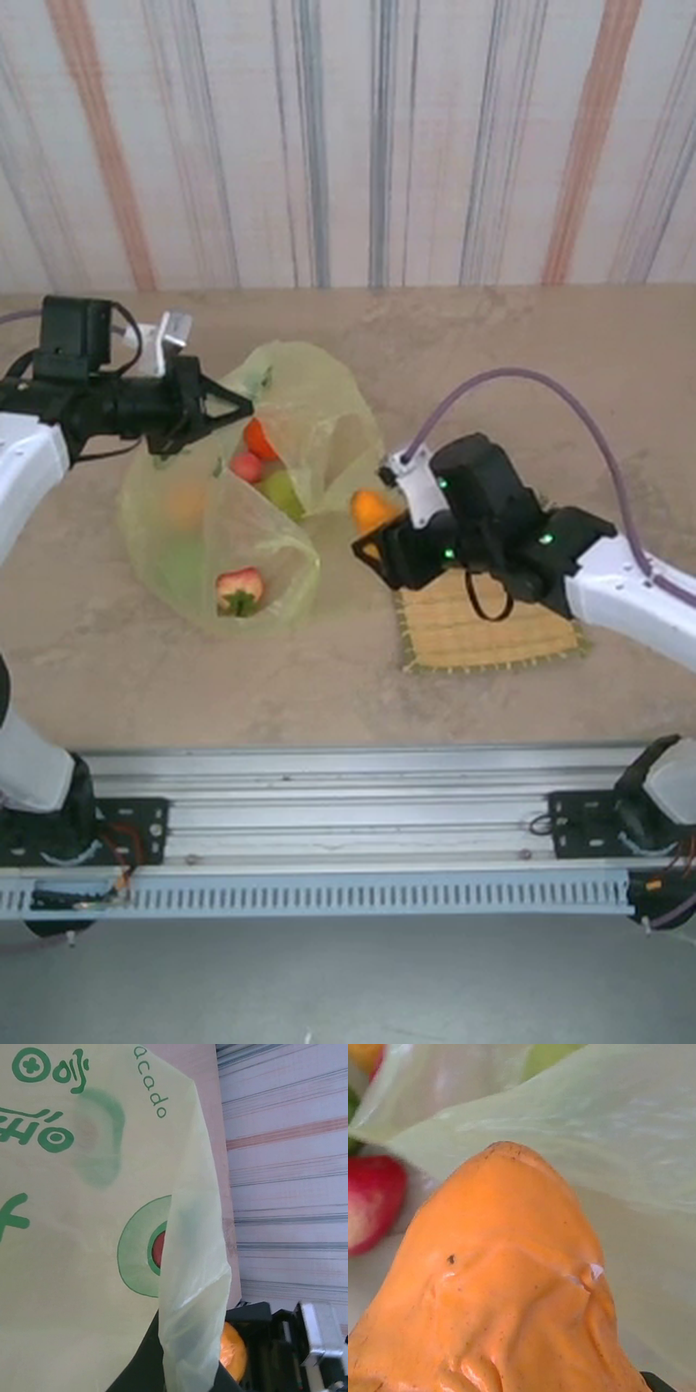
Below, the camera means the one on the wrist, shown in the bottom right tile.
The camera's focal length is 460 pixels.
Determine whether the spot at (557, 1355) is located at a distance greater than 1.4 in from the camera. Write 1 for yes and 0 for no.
1
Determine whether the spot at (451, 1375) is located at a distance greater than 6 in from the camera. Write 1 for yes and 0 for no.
0
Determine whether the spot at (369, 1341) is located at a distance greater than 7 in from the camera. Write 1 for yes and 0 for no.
0
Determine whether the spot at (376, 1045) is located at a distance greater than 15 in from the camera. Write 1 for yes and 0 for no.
0
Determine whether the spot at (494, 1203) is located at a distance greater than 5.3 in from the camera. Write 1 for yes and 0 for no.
0
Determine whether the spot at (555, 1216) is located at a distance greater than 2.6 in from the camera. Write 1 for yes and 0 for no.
1
